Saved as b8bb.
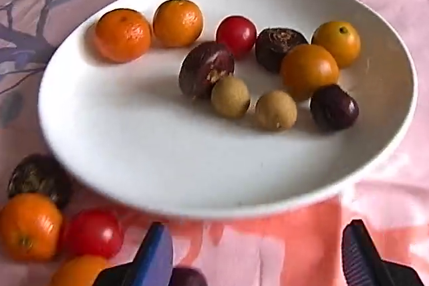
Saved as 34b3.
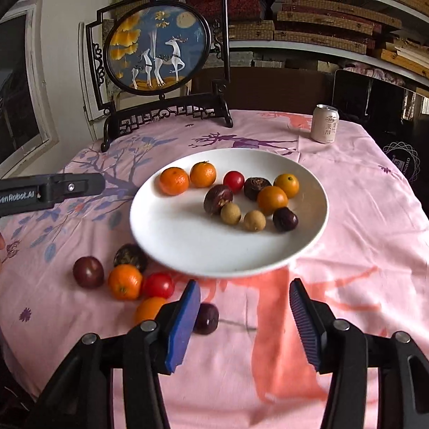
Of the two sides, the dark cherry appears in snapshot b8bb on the right.
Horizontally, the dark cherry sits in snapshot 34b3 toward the right.
